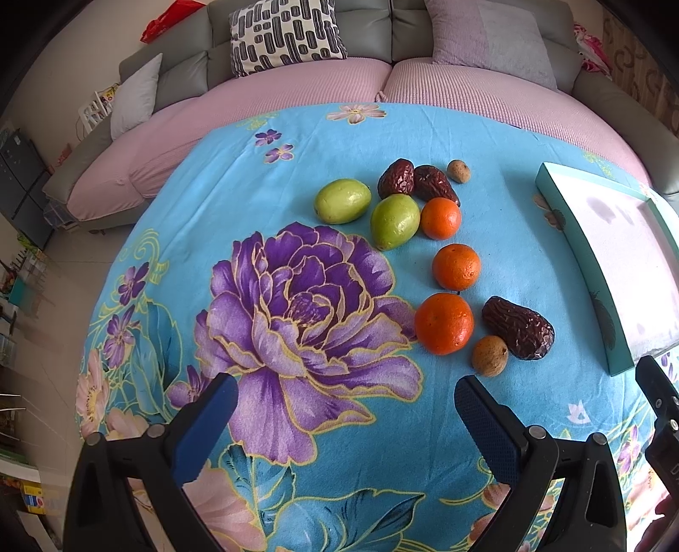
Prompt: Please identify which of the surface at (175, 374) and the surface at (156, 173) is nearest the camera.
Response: surface at (175, 374)

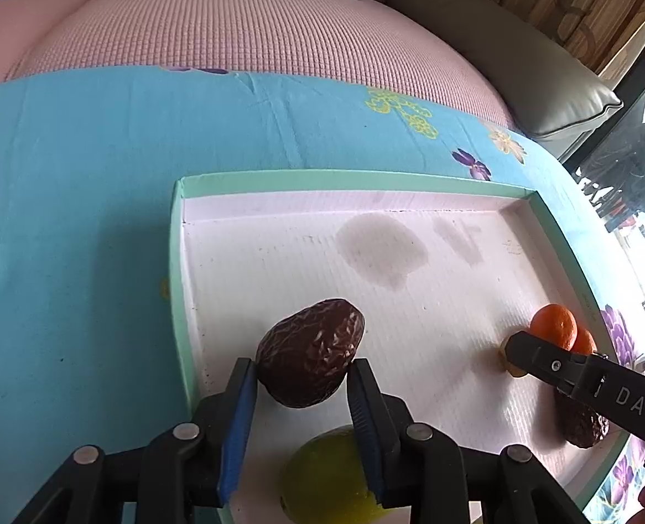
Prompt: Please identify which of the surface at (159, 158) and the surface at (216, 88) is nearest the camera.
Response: surface at (159, 158)

